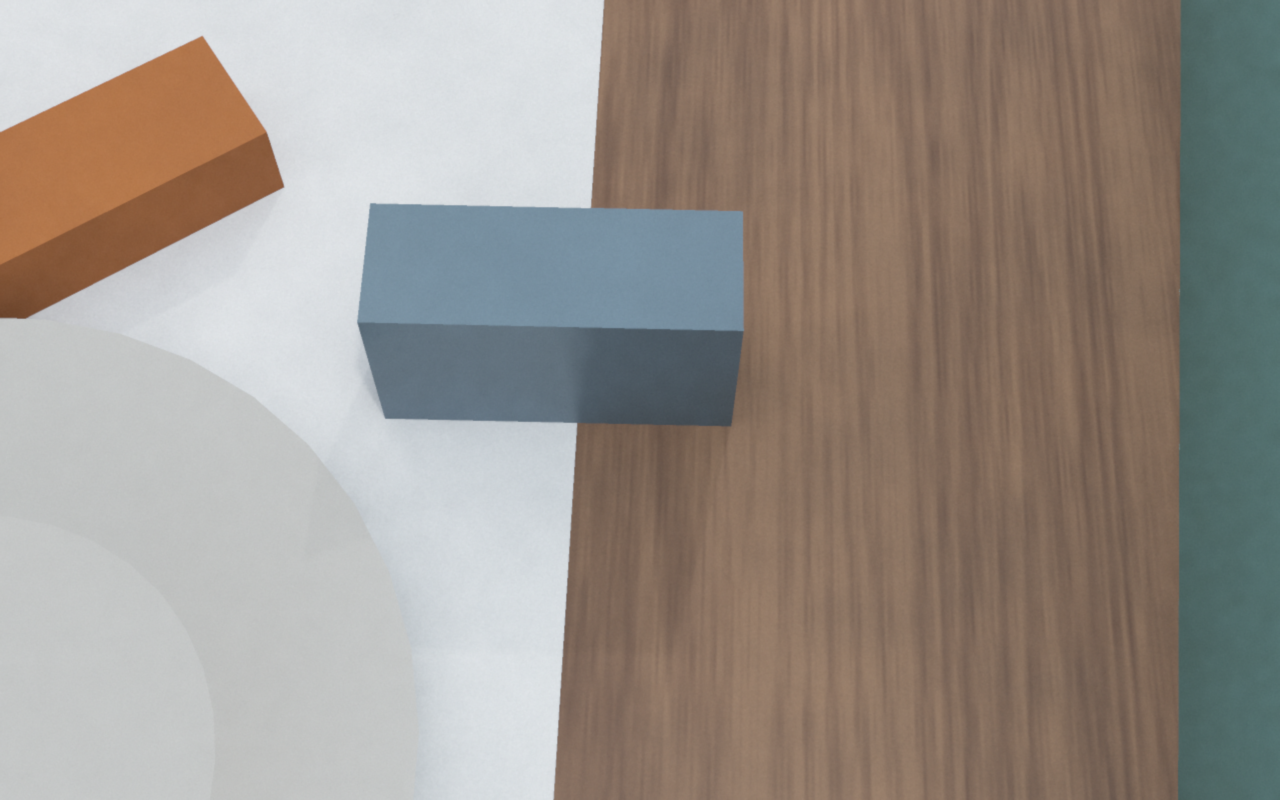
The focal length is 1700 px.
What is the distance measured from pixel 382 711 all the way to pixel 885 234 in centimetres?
18.3

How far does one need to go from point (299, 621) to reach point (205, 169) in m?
0.122

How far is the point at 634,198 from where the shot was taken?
45.6 centimetres

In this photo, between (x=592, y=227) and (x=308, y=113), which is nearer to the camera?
(x=592, y=227)

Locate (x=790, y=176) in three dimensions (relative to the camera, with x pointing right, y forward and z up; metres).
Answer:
(0.041, 0.460, 0.061)

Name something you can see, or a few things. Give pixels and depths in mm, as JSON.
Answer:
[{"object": "block", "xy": [553, 313], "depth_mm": 383}]

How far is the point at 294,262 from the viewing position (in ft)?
1.466

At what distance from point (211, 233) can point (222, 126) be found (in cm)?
3.1

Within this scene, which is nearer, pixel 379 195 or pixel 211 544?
pixel 211 544

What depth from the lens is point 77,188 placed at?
1.400ft

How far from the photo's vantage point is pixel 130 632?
1.303 feet

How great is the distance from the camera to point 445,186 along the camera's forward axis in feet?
1.503

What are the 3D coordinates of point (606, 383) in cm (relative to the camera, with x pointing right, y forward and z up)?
(-0.8, 40.6, 0.4)

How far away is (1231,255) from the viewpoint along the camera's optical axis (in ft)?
1.315

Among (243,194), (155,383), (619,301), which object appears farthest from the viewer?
(243,194)

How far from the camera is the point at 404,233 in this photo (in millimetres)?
392

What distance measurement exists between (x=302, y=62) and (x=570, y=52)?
75mm

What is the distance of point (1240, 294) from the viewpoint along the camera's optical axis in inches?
15.32
